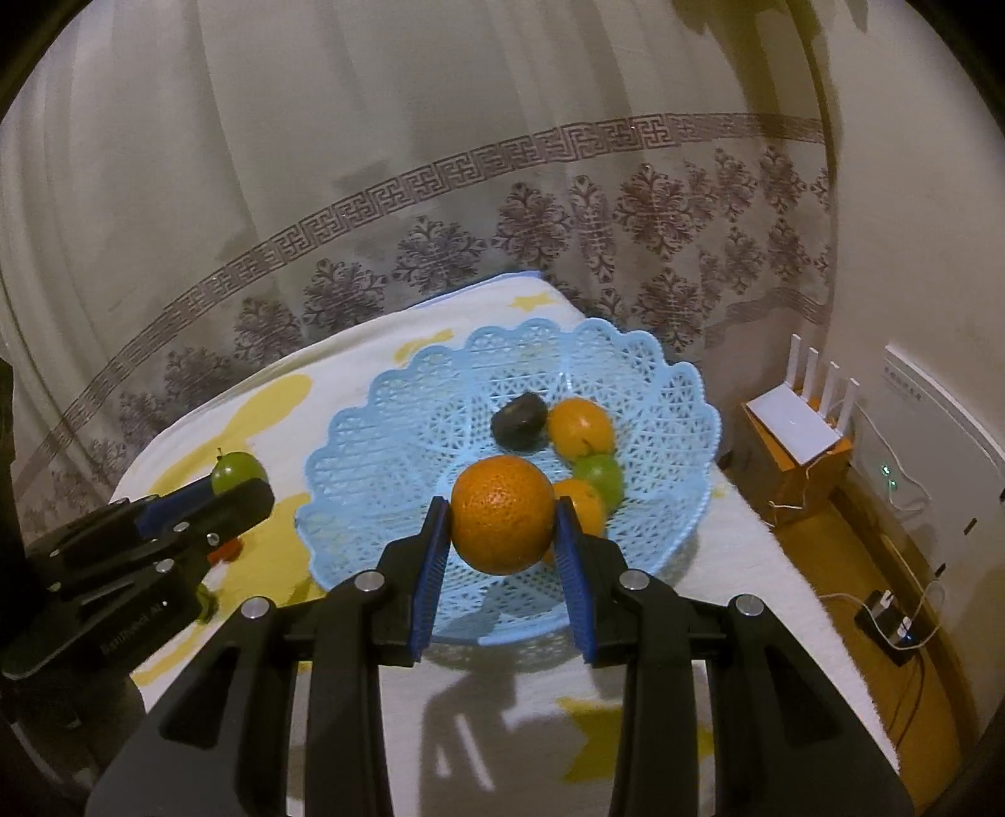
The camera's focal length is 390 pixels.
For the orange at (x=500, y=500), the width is 0.03 m.
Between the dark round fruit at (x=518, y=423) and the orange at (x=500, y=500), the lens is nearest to the orange.
